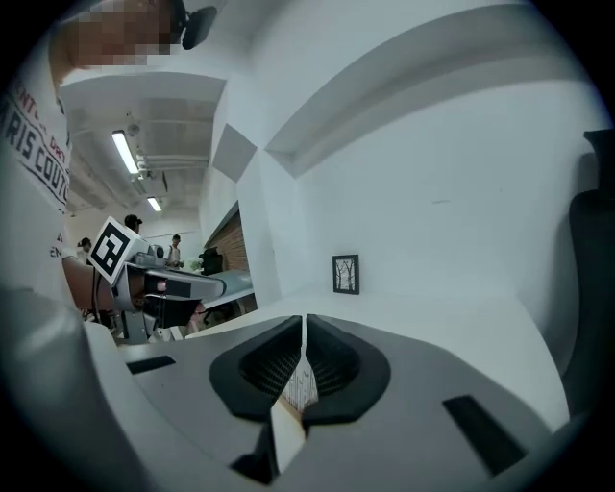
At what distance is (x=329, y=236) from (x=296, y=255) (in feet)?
0.59

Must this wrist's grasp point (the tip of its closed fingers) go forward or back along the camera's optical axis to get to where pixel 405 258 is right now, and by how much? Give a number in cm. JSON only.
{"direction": "forward", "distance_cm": 29.4}

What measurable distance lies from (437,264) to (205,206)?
3.71 metres

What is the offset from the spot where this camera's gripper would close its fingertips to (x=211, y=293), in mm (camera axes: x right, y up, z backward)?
(-123, -16, -69)

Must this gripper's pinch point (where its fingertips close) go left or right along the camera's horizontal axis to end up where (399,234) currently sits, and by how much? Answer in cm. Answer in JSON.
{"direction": "right", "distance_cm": 29.7}

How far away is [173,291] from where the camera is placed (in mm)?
142

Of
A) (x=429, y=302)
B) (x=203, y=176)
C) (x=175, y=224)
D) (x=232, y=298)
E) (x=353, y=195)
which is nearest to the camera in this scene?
(x=429, y=302)

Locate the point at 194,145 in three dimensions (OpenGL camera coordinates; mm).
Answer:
(-2076, 1841, -2010)

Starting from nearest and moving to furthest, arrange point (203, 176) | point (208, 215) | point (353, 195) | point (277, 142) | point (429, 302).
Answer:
point (429, 302) < point (353, 195) < point (277, 142) < point (208, 215) < point (203, 176)

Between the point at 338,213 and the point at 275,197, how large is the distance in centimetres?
29.6

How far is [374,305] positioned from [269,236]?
0.48 m

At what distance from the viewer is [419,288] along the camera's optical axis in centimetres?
37.4

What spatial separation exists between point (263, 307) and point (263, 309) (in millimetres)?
19

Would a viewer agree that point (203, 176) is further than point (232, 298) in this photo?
Yes

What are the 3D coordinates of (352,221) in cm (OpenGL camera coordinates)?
(17.3, 8.4, -52.5)

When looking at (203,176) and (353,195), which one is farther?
(203,176)

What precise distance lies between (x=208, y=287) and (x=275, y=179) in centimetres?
60.2

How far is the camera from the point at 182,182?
9.118 ft

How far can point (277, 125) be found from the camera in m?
0.51

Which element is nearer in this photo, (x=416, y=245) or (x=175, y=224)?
(x=416, y=245)

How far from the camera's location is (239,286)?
0.98 meters

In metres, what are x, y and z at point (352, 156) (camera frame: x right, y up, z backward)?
(0.170, 0.322, -0.473)

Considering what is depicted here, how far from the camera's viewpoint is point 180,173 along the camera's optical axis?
247.5cm

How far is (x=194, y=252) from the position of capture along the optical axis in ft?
12.07

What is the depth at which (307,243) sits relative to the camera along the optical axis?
72.5 centimetres

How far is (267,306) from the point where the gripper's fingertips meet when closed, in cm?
50.9

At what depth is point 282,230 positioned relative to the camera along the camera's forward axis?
64.9 cm
